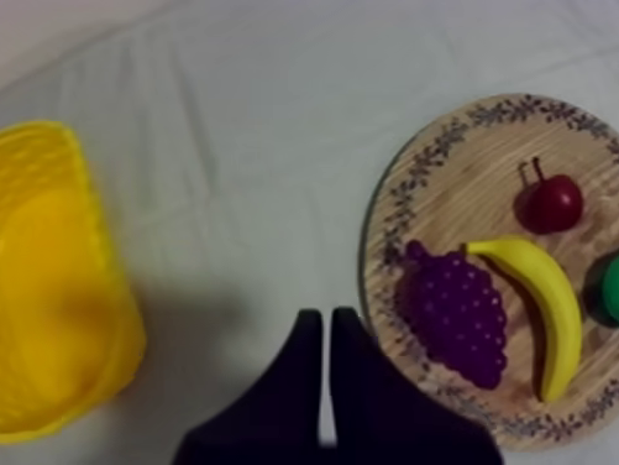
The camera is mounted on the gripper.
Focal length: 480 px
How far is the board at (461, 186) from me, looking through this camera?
About 16.0 inches.
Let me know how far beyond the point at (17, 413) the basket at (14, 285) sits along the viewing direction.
Around 2.5 inches deeper.
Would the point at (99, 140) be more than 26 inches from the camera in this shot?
no
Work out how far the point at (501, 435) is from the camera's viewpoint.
Looks like 14.0 inches.
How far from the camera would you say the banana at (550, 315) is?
It's roughly 14.0 inches from the lens.
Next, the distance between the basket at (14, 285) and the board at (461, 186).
Best guess: 17.1 inches.
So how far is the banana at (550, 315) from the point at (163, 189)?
Somewhere around 14.0 inches.
